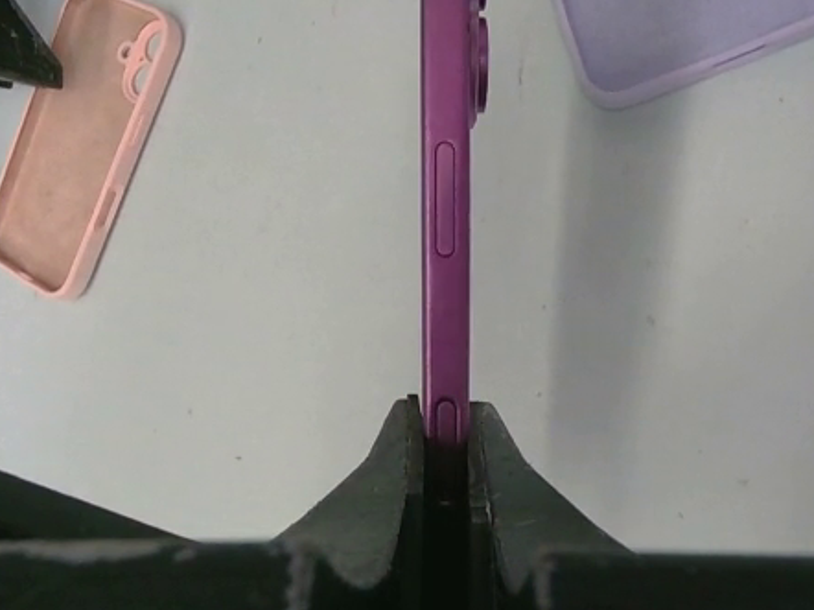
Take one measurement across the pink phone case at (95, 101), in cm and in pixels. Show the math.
Real span ≈ 15.5 cm
Edges: (27, 283), (133, 0)
Span in pixels = √((133 - 27)² + (283 - 0)²) = 302 px
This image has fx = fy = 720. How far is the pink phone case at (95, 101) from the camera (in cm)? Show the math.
Distance from the camera = focal length · real span / span in pixels = 720 · 15.5 / 302 = 37.0 cm
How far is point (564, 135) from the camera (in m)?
0.276
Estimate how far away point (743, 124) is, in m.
0.252
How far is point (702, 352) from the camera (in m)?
0.254
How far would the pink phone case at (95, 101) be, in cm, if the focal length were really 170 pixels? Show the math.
Distance from the camera = focal length · real span / span in pixels = 170 · 15.5 / 302 = 8.7 cm
